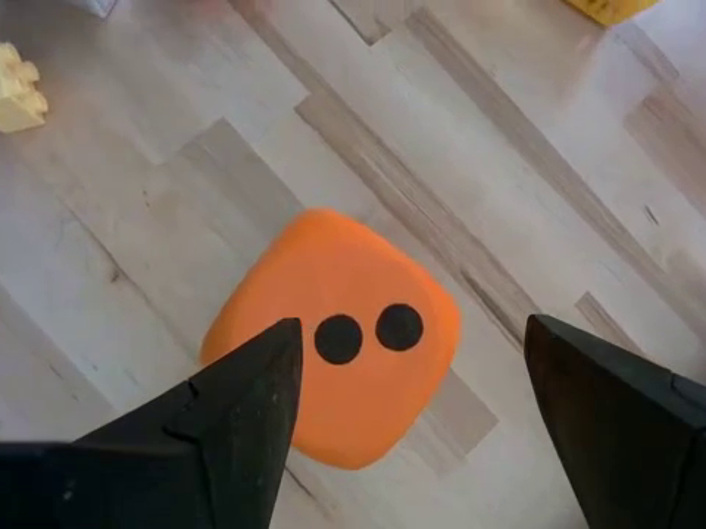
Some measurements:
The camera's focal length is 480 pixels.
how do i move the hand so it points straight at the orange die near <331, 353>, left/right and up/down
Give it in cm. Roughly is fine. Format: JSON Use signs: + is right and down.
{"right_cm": -3, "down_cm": 3}
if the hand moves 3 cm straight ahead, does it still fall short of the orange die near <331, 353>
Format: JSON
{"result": true}
